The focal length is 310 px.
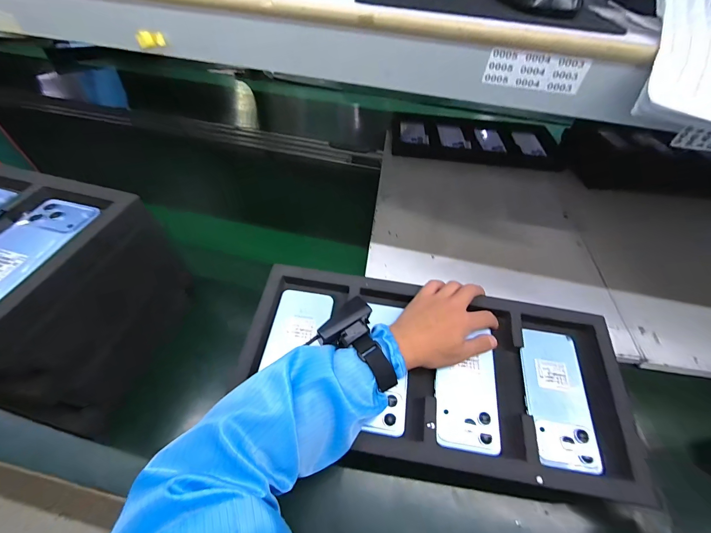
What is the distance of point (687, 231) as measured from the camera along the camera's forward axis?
727 mm

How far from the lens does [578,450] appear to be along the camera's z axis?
348 millimetres

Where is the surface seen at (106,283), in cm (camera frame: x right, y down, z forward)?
(-30.3, 2.1, 37.2)

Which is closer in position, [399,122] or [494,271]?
[494,271]

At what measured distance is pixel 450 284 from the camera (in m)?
0.429

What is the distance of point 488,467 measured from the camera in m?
0.339

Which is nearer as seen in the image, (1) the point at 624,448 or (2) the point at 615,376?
(1) the point at 624,448

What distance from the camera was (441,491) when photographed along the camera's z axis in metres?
0.391

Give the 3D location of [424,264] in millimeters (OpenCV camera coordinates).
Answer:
(136, -4, 600)

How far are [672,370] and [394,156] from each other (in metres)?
0.721

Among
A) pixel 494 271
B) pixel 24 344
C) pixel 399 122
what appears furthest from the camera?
pixel 399 122

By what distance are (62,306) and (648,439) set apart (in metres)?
0.790

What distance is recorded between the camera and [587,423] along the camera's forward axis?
0.366 m

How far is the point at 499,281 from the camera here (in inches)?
22.99

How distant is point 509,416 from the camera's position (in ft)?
1.205

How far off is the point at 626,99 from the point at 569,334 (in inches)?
11.35

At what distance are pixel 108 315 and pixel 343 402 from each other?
319mm

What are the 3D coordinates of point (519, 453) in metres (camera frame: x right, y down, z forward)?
(0.184, 0.209, 0.343)

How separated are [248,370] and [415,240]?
16.45 inches

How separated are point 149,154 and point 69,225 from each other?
780 millimetres

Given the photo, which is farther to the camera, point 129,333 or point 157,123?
point 157,123

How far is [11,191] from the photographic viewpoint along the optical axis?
398 millimetres

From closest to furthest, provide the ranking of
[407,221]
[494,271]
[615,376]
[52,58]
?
[615,376]
[494,271]
[407,221]
[52,58]
